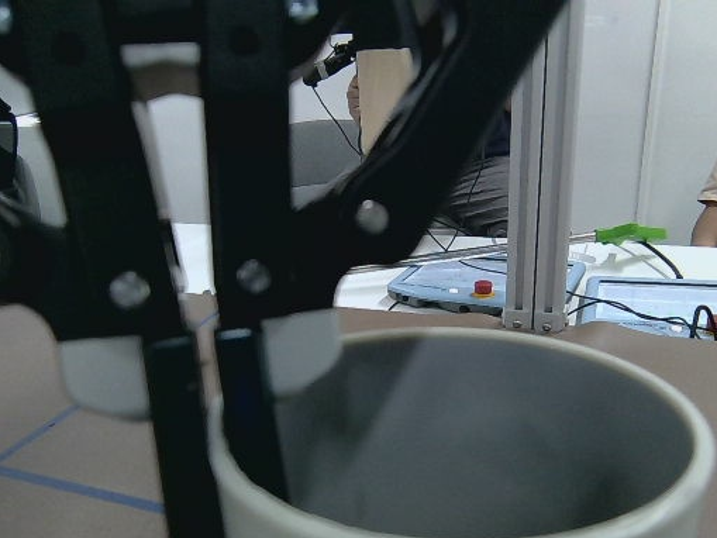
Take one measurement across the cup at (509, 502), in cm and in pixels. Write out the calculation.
Real span ~ 7.1 cm
Edge pixels: (221, 502), (700, 502)
Apparent span = 700 - 221 = 479 px
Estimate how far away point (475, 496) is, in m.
0.171
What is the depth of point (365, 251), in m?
0.111
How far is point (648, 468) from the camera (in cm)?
12.8
